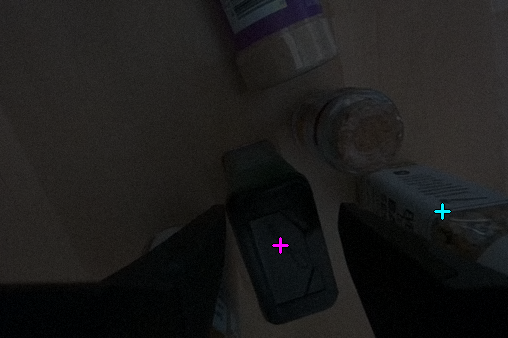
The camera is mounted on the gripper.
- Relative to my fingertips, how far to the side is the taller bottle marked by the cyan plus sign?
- 2.7 inches to the right to line up with the taller bottle marked by the cyan plus sign.
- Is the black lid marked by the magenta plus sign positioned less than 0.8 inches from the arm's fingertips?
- Yes
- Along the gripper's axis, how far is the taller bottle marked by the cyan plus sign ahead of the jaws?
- About 0.7 inches.
